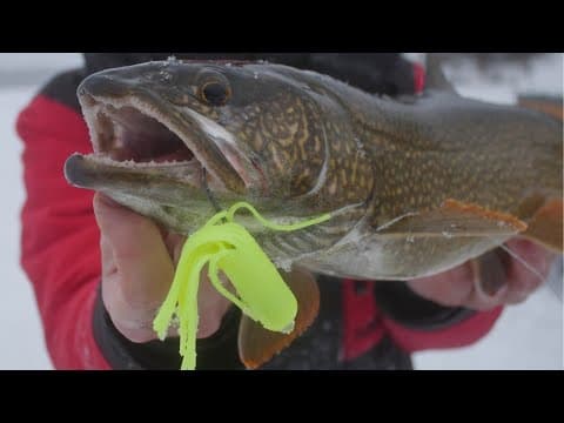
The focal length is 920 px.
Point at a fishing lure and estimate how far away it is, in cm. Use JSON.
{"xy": [240, 273], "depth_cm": 48.9}
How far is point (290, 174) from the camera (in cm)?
55.0
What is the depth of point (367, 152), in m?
0.619
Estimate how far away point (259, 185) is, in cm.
52.8
